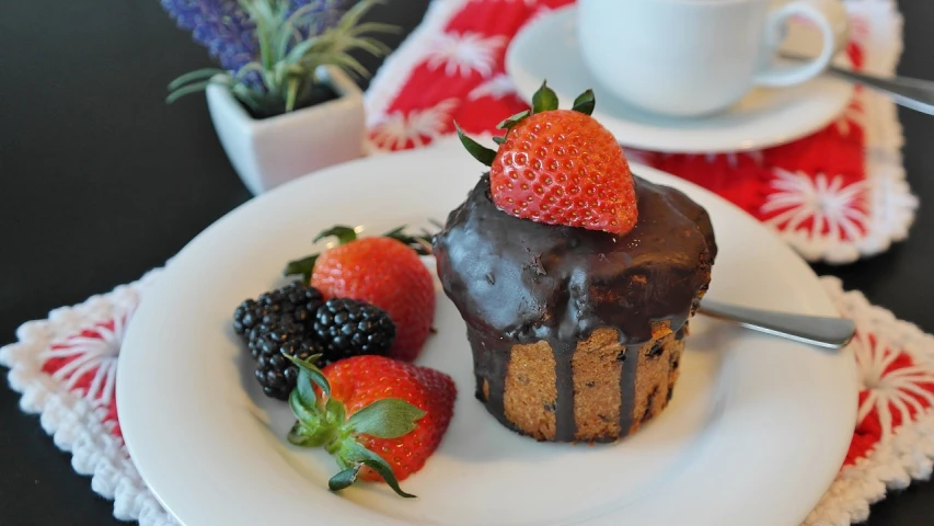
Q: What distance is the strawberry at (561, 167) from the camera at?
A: 33.2 centimeters
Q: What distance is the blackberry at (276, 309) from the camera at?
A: 37.4 centimeters
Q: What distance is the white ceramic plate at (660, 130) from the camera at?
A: 46.3 centimeters
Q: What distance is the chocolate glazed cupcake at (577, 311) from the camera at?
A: 33.2 centimeters
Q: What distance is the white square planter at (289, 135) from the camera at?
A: 44.6 centimeters
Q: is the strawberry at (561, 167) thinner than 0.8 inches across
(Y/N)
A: N
